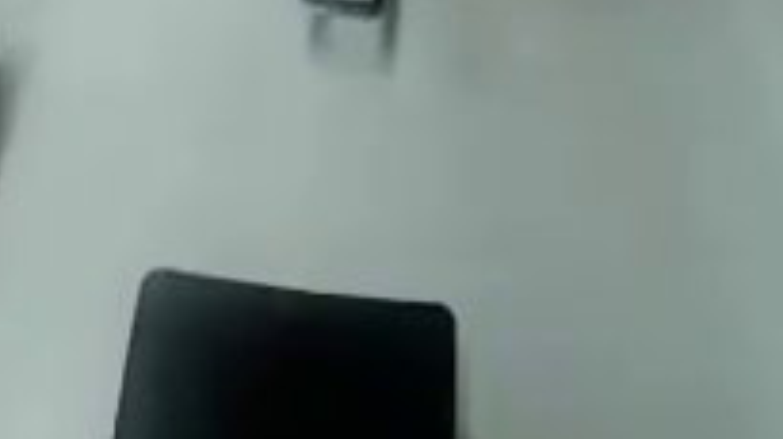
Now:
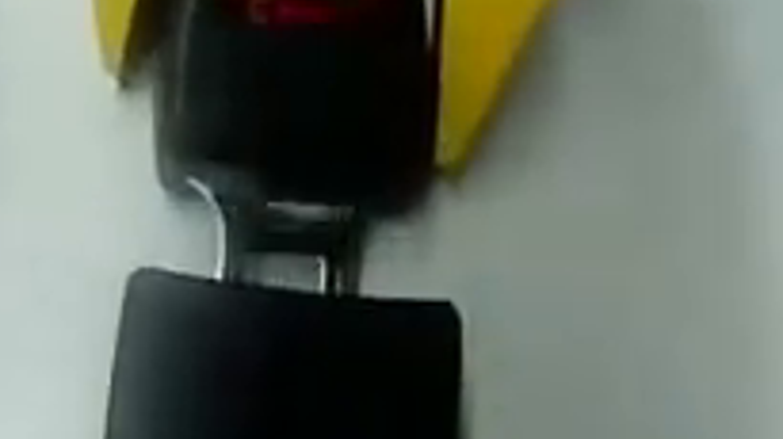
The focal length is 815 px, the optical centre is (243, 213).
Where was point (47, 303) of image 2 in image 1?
[76, 306]
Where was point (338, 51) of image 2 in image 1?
moved
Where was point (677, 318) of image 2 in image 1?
[678, 347]
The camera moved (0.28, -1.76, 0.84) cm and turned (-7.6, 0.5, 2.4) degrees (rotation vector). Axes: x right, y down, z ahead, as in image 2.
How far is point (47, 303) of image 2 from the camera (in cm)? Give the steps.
Same point in image 1: (76, 306)
Lens distortion: small
Corrected for the turn = (76, 306) rotated by (7.6, -0.5, -2.4) degrees = (72, 205)
Disparity in y = 205 - 303 = -98 px
Pixels from centre = 205 - 213 = -8 px
Depth = (focal length * move down - pixels from centre * move ahead) / disparity = (815 * (-1.76) - (-8) * 0.84) / (-98) = (-1434.4 - (-6.72)) / (-98) = -1427.68 / (-98) = 14.6 cm
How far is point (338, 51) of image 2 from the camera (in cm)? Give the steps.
Same point in image 1: it moved, so can't triangulate
Depth ~ 14.2 cm
